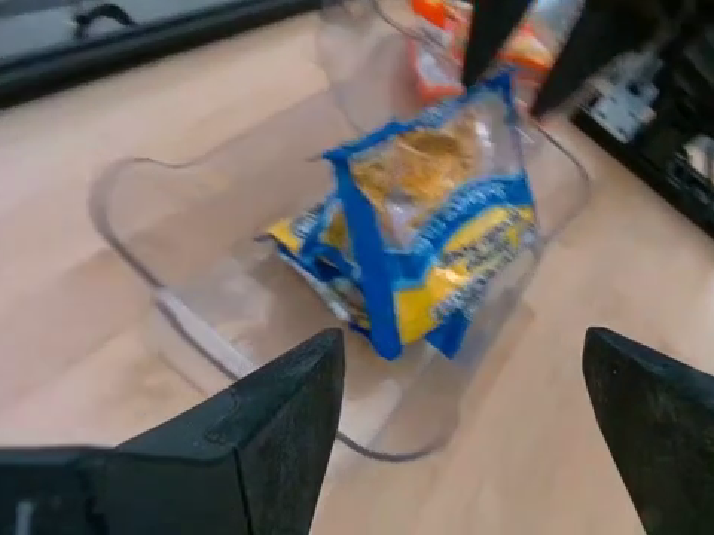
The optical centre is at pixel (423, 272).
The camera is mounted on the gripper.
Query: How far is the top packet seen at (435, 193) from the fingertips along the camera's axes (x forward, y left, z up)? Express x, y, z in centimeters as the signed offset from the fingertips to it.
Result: (14.8, 0.4, 6.1)
